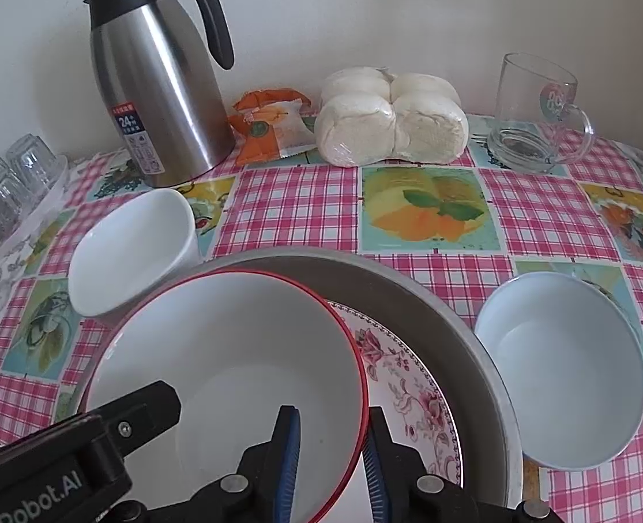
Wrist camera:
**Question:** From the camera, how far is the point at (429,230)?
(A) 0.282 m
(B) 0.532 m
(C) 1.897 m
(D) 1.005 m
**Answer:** A

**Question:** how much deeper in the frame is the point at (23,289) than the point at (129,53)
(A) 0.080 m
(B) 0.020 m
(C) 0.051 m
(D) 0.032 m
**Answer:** C

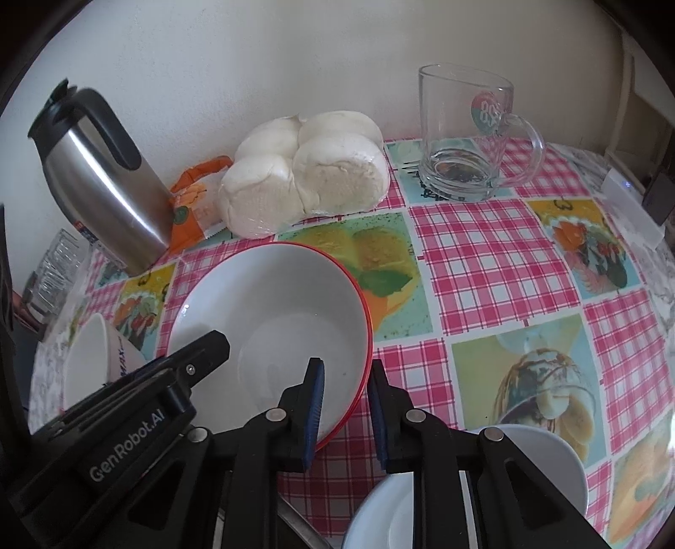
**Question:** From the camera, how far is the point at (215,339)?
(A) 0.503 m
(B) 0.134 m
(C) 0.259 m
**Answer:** B

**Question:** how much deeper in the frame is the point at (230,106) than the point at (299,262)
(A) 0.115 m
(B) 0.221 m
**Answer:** A

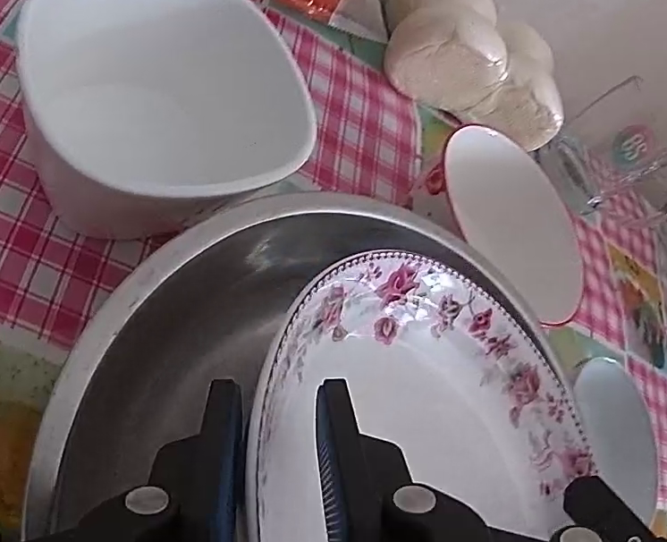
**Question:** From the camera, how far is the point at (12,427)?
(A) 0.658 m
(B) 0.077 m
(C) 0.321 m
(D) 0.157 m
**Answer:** D

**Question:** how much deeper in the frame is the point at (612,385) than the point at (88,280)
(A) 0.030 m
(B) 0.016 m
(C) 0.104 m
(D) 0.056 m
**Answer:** C

